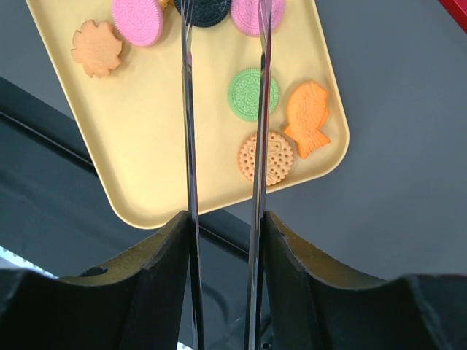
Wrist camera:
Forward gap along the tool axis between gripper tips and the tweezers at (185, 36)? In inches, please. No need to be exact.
6 inches.
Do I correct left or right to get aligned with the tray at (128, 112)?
Left.
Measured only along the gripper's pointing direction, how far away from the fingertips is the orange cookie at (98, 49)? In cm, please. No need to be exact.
15 centimetres.
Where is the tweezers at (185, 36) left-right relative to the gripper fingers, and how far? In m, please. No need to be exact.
0.04 metres to the left.
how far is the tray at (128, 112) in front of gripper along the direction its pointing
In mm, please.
129 millimetres.
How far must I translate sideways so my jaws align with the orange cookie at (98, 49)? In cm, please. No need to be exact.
11 centimetres to the left.
